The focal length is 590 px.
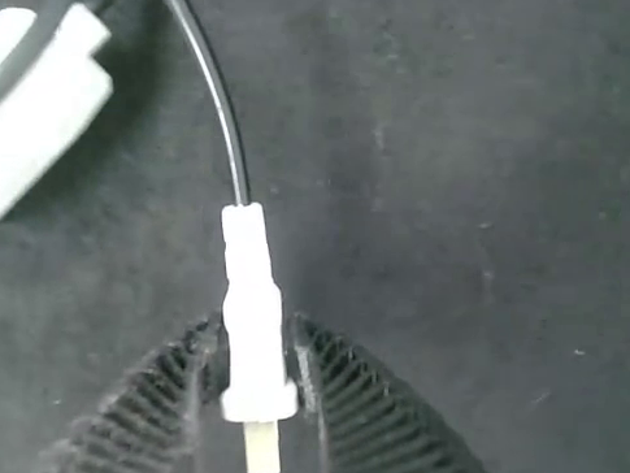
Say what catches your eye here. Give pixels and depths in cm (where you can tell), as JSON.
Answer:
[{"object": "black cord", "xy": [218, 95]}, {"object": "small plug", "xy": [252, 274], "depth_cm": 11.6}]

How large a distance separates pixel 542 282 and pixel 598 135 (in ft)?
0.129

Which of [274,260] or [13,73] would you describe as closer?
[13,73]

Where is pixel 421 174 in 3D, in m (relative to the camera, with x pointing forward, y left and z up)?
(0.149, -0.027, 0.015)

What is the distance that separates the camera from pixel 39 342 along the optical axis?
0.146 meters

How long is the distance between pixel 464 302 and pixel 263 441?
6.6 centimetres

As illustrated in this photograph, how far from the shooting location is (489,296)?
0.156m

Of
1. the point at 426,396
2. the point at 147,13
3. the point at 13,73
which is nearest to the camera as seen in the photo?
the point at 13,73

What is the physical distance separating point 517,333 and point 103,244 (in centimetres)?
11.0

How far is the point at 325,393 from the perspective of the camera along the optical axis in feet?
0.349

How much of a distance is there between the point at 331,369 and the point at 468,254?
59 mm

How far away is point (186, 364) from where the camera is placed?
0.360ft

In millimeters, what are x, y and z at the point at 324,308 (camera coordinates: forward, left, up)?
(152, -2, -19)

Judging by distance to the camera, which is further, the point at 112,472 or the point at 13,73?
the point at 13,73

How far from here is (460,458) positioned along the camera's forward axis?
8.8 centimetres

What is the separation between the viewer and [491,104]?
0.485 ft

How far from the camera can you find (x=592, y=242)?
6.15 inches

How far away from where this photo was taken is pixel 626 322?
0.528ft
